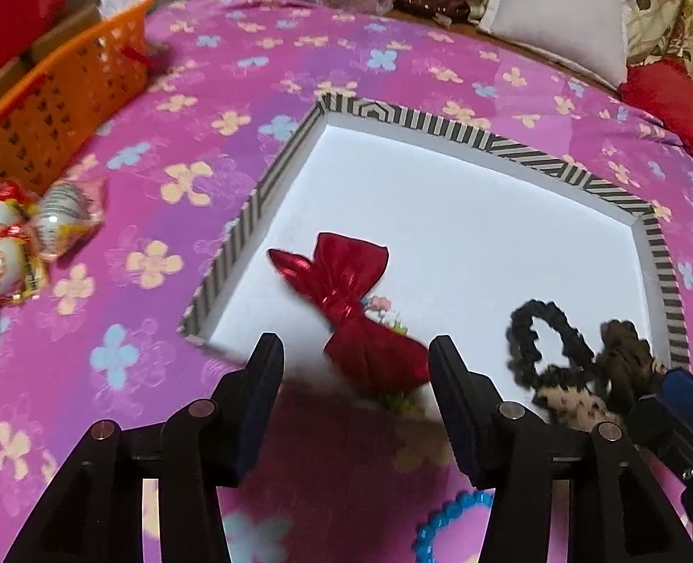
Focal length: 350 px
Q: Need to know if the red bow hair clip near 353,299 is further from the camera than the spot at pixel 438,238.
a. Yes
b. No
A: b
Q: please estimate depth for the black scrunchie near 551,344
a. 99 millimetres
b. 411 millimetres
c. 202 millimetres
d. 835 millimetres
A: c
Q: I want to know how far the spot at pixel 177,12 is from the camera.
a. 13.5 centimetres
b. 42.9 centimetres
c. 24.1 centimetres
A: b
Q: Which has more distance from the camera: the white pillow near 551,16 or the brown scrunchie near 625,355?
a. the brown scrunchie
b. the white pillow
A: b
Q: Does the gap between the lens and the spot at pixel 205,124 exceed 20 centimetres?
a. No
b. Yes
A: b
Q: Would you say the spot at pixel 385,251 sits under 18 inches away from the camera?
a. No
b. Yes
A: b
